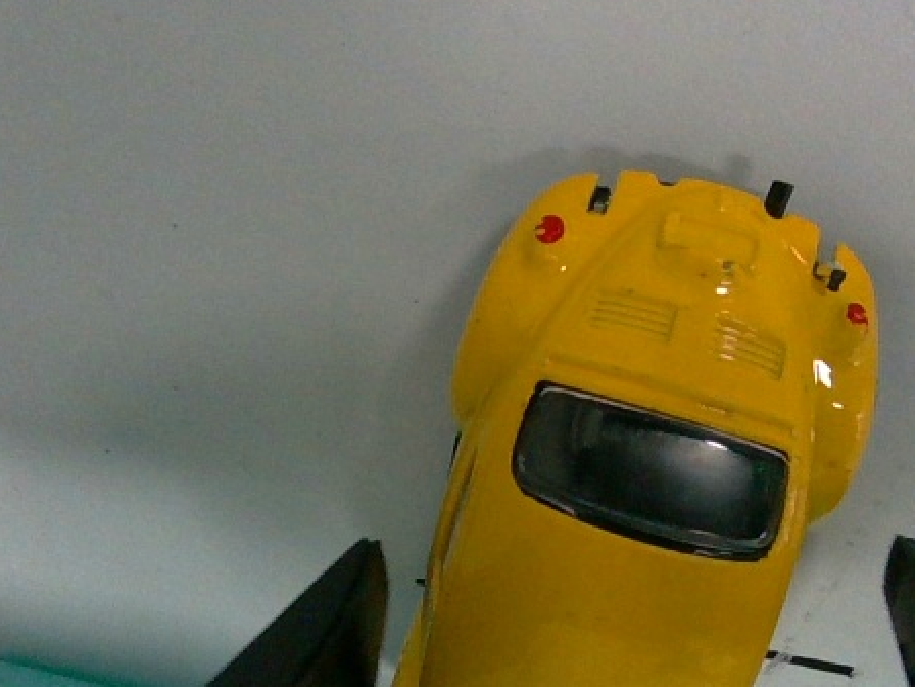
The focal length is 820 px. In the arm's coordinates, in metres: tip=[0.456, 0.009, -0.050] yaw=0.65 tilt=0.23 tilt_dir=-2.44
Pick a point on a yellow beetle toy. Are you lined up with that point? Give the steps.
Yellow beetle toy: pixel (642, 526)
Spot straight below the gripper: (620, 545)
Offset right in the picture ≈ 0.003 m
Offset up in the picture ≈ 0.018 m
Picture right, in the arm's axes = (cos(yaw), sin(yaw)) = (cos(0.65), sin(0.65)) = (0.796, 0.605)
Picture up, in the arm's axes = (-sin(yaw), cos(yaw)) = (-0.605, 0.796)
Move = offset right × picture right + offset up × picture up = 0.003 × (0.796, 0.605) + 0.018 × (-0.605, 0.796) = (-0.009, 0.016) m
Goal = tip + move = (0.456, 0.009) + (-0.009, 0.016) = (0.447, 0.025) m
Length of the move = √((-0.009)² + 0.016²) = 0.018 m
Lined up (within 0.02 m)? 0.018 < 0.02, so yes
